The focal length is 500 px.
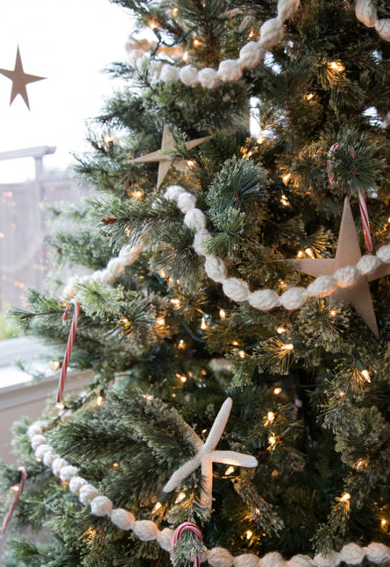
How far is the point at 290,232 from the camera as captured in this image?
678mm

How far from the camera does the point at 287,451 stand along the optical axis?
65 centimetres

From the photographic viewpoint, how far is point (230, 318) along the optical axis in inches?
25.9

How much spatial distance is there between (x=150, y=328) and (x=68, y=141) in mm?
677

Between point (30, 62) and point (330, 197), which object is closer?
point (330, 197)

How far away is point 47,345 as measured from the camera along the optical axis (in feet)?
2.88

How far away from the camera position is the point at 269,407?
700mm

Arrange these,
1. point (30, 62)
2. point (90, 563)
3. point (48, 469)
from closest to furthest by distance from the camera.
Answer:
point (90, 563) → point (48, 469) → point (30, 62)

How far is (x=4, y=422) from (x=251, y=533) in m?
0.75

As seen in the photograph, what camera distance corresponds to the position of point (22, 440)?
0.91 metres

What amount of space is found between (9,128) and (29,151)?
77 mm

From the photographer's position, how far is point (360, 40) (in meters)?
0.63

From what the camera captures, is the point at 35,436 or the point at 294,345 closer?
the point at 294,345

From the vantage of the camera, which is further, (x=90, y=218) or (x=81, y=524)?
(x=90, y=218)

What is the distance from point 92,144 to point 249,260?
344 millimetres

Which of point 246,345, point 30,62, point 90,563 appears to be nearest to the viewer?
point 90,563

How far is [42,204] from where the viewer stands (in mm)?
1031

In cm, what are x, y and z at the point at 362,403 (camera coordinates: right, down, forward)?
(23, 16, 67)

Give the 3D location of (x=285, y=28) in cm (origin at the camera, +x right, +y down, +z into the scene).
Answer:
(11, -32, 63)

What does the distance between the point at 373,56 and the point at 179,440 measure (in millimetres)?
549

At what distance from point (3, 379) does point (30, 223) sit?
45cm

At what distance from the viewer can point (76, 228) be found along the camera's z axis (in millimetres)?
1030

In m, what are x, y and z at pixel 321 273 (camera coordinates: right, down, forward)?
(0.15, -0.01, 0.59)
